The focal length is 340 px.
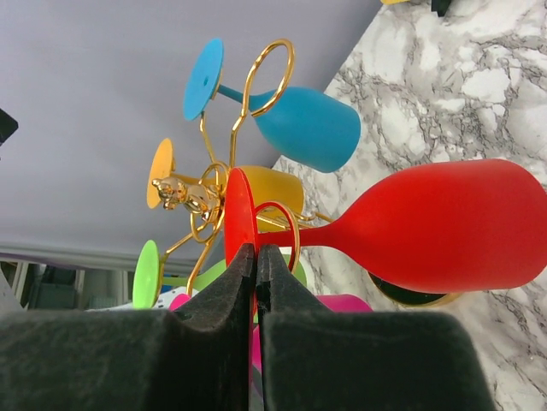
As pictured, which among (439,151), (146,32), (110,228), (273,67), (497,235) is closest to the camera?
(497,235)

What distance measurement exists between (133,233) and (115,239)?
4.4cm

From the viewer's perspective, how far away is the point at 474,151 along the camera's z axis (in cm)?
39.5

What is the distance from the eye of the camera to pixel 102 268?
2.693 ft

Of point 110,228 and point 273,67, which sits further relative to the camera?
point 110,228

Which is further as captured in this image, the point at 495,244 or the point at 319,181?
the point at 319,181

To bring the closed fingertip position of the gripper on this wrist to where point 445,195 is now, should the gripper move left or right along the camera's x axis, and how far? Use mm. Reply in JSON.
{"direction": "right", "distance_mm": 94}

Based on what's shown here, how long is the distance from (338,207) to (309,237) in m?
0.393

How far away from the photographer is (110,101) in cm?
58.2

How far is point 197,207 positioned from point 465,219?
17.8 centimetres

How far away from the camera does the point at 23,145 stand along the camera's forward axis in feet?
1.923

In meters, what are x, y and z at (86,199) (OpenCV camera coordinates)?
(-0.397, -0.017, 0.705)

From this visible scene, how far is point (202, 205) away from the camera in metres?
0.256

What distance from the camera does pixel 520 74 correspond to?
370 mm

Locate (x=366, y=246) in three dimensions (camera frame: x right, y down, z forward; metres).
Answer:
(0.048, 0.021, 0.177)

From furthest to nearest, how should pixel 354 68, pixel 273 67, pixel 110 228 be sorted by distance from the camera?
pixel 110 228 → pixel 273 67 → pixel 354 68

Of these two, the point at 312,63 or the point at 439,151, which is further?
the point at 312,63

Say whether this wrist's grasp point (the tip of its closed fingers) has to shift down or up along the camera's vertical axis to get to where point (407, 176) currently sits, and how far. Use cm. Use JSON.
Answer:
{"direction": "up", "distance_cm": 3.5}

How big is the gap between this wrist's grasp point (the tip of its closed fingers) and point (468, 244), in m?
0.103

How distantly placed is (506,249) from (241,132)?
60.2cm

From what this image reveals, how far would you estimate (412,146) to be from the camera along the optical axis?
1.527 feet

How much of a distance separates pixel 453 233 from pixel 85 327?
6.63 inches

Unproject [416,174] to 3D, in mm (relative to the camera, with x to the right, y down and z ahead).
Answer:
(78, -18, 184)

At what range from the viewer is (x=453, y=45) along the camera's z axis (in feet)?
1.451

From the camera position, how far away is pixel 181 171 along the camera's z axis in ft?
2.404

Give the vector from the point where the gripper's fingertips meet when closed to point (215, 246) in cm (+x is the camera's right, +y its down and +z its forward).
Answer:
(-15.0, 8.5, 74.2)

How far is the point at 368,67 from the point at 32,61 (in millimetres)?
530
